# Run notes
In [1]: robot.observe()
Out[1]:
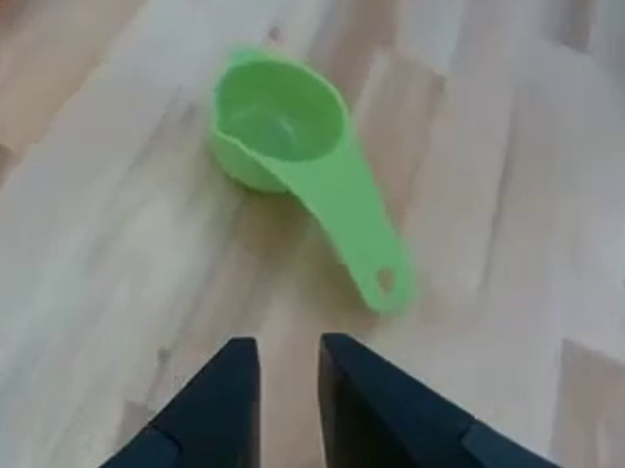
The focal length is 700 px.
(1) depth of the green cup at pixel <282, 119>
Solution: The green cup at pixel <282, 119> sits 35.8 centimetres from the camera.
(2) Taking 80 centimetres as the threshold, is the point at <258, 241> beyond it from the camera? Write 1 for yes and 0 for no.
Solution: 0
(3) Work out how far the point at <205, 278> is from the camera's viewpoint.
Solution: The distance from the camera to the point at <205, 278> is 30.8 centimetres.
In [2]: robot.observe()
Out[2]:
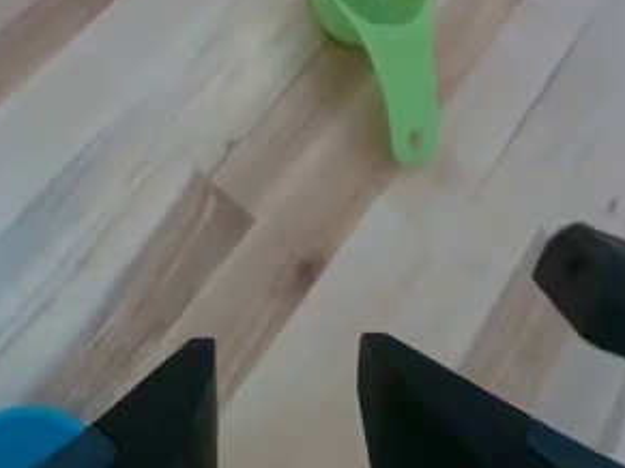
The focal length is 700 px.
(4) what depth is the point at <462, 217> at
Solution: The depth of the point at <462, 217> is 41.9 centimetres.
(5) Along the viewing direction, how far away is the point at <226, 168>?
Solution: From the lens, the point at <226, 168> is about 36.3 centimetres away.
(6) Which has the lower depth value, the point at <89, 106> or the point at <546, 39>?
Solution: Depth-wise, of the point at <89, 106> and the point at <546, 39>, the nearer is the point at <89, 106>.
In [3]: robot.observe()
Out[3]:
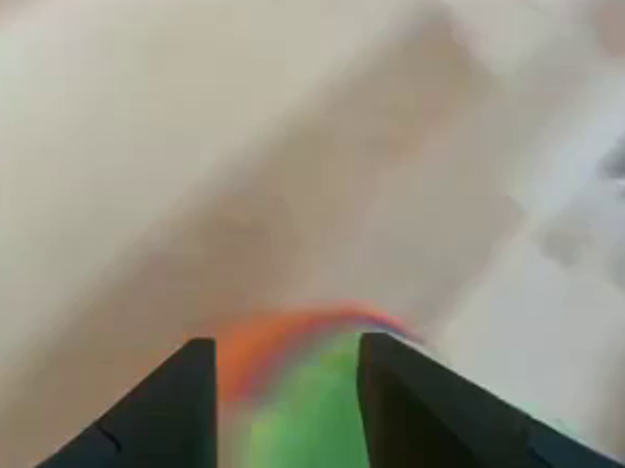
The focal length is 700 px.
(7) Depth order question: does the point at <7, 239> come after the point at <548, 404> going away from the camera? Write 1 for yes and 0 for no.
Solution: 0
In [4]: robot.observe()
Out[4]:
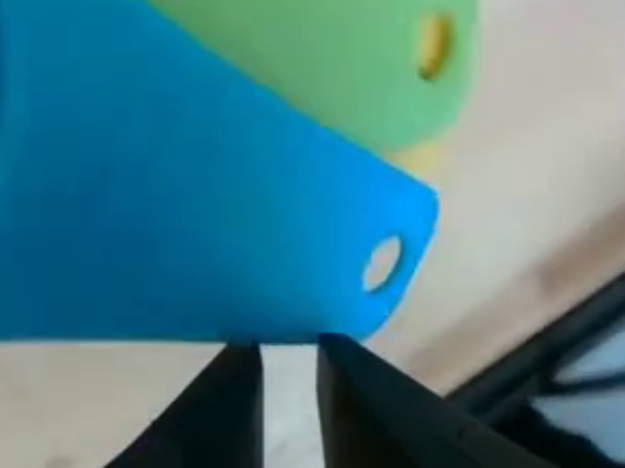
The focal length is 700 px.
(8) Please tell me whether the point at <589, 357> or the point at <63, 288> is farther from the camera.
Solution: Of the point at <589, 357> and the point at <63, 288>, the more distant from the viewpoint is the point at <589, 357>.
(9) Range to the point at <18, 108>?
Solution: From the lens, the point at <18, 108> is about 8.8 centimetres away.
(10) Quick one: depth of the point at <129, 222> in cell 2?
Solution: The point at <129, 222> in cell 2 appears at a camera distance of 33.2 centimetres.
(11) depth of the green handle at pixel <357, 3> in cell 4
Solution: The z-distance from the camera to the green handle at pixel <357, 3> in cell 4 is 11.0 centimetres.
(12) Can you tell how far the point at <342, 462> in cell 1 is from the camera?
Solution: The depth of the point at <342, 462> in cell 1 is 9.3 centimetres.
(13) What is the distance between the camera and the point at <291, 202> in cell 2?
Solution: From the lens, the point at <291, 202> in cell 2 is about 37.4 centimetres away.
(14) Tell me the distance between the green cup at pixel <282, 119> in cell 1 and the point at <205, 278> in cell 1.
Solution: From the green cup at pixel <282, 119> in cell 1 to the point at <205, 278> in cell 1 it is 9.8 centimetres.
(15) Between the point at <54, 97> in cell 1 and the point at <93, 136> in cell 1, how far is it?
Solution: A straight line from the point at <93, 136> in cell 1 to the point at <54, 97> in cell 1 would be 3.1 centimetres long.
